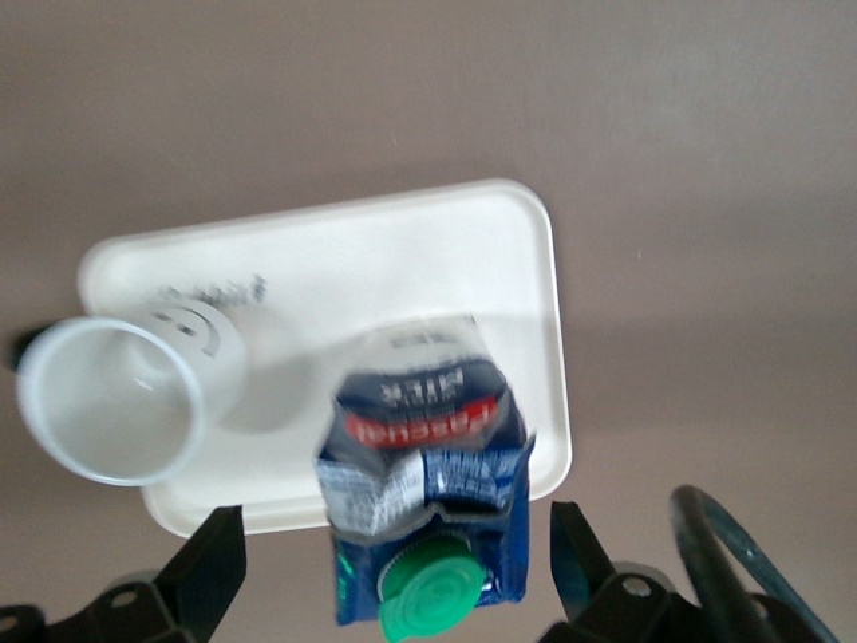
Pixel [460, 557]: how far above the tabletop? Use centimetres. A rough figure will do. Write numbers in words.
Twenty centimetres
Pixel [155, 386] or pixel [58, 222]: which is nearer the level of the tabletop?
Pixel [58, 222]
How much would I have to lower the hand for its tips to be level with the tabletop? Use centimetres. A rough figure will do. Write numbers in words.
Nineteen centimetres
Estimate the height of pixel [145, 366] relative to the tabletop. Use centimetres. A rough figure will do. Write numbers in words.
Two centimetres
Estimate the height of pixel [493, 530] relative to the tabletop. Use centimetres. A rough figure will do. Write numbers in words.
Nineteen centimetres
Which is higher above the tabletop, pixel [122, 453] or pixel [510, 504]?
Pixel [510, 504]
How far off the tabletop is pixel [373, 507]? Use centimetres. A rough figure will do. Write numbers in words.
Nineteen centimetres
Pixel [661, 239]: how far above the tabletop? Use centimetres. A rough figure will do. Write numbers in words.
Zero centimetres
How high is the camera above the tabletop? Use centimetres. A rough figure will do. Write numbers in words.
Thirty-four centimetres
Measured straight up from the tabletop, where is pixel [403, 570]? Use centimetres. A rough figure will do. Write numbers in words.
Twenty centimetres
